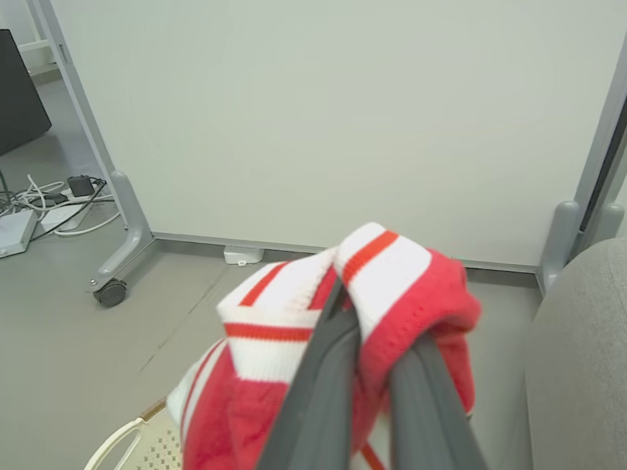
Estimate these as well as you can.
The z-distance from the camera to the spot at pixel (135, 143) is 34.2 inches.
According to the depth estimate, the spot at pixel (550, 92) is 21.8 inches from the camera.
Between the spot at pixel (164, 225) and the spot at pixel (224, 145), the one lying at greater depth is the spot at pixel (164, 225).
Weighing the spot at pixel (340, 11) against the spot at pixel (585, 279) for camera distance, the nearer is the spot at pixel (585, 279).
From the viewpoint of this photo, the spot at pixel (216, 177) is 33.7 inches away.
